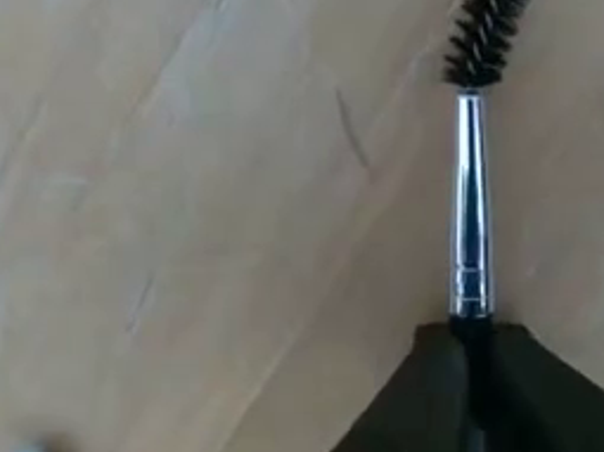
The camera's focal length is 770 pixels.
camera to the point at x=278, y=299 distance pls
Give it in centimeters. roughly 9.6 centimeters
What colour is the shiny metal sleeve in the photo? Silver
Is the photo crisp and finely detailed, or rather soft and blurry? Rather soft and blurry
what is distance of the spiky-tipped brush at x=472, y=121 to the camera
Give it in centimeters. roughly 8.8 centimeters
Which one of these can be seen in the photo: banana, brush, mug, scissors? Brush
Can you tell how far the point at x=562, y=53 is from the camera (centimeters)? roughly 8.5 centimeters
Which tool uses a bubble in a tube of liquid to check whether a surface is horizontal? A spirit level
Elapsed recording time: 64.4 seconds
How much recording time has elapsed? 64.4 seconds
